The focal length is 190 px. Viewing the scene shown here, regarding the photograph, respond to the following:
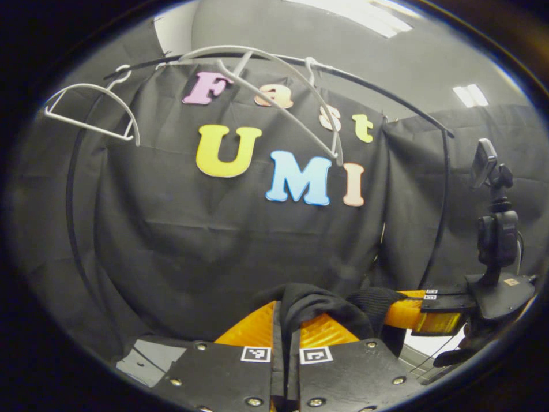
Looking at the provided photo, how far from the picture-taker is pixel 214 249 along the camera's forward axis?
2.428 feet

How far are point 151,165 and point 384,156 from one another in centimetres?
124.6

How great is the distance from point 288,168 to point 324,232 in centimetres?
40.6

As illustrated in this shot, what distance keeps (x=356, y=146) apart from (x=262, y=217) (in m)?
0.696

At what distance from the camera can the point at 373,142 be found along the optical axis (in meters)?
0.964

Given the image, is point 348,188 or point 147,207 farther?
point 348,188

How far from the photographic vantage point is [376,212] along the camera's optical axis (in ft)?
3.094

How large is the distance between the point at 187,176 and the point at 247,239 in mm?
396

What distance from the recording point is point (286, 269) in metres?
0.864

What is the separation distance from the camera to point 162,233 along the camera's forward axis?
26.40 inches

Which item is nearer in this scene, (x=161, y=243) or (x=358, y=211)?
(x=161, y=243)

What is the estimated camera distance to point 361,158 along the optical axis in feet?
3.087

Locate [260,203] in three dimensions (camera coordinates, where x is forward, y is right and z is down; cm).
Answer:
(77.8, -5.8, -1.0)

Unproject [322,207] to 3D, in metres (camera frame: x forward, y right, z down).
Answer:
(0.871, 0.233, 0.008)

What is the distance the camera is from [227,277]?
773 millimetres

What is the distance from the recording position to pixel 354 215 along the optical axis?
95.2 centimetres
